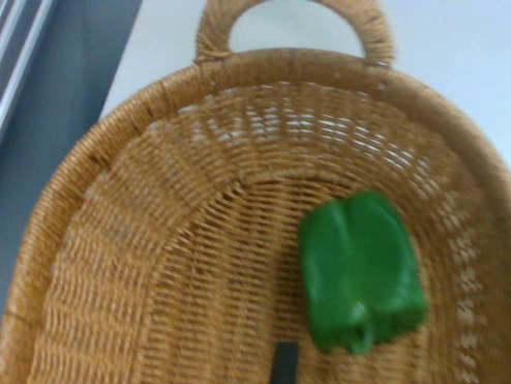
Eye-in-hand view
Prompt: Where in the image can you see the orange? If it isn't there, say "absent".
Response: absent

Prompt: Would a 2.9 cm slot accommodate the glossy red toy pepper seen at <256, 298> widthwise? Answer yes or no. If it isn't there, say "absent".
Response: absent

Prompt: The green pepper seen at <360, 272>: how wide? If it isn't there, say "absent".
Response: That'd be about 5.9 cm.

